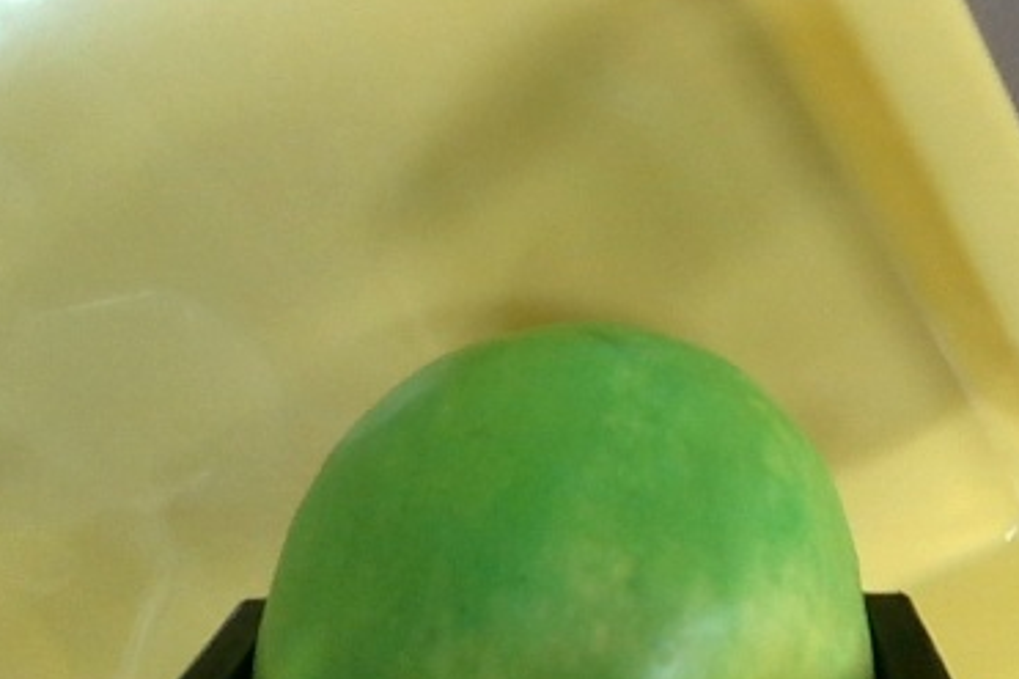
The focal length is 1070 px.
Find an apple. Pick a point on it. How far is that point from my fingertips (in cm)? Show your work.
Where the fingertips would meet: pixel (576, 625), depth ≈ 16.4 cm
Apple: pixel (564, 652), depth ≈ 11.1 cm
Forward = object depth - fingertip depth = 11.1 - 16.4 = -5.3 cm
Right of the fingertips ≈ 0.2 cm
Down from the fingertips ≈ -1.6 cm
Total distance = sqrt(forward^2 + right^2 + down^2) = sqrt((-5.3)^2 + 0.2^2 + (-1.6)^2) = 5.5 cm
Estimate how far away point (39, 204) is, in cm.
17.2
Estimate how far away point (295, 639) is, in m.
0.12
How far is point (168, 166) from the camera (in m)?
0.17
